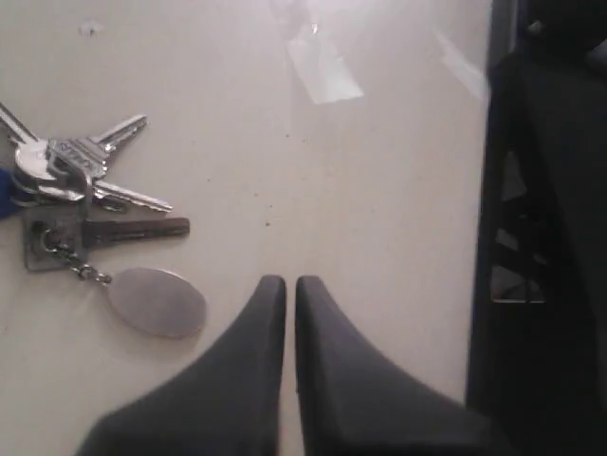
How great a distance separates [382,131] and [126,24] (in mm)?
146

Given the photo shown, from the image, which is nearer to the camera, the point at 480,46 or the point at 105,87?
the point at 105,87

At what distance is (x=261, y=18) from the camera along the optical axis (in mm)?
268

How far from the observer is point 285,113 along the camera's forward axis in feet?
0.81

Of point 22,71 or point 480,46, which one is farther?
point 480,46

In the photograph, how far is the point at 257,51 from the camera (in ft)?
0.84

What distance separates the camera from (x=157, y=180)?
21.3cm

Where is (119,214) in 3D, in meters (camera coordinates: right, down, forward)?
(-0.079, 0.003, 0.203)

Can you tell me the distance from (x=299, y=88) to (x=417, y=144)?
0.245 ft

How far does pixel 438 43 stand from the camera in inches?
11.94

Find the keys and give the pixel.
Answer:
[86, 190]

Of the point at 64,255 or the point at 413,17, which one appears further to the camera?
the point at 413,17

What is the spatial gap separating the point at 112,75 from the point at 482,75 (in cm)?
22.2

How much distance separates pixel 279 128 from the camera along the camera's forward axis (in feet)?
0.80

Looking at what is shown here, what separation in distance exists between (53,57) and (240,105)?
3.51 inches

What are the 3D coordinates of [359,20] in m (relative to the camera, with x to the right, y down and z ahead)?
(0.036, -0.115, 0.291)

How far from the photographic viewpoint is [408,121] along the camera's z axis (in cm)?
27.2

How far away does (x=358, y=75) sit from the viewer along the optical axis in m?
0.27
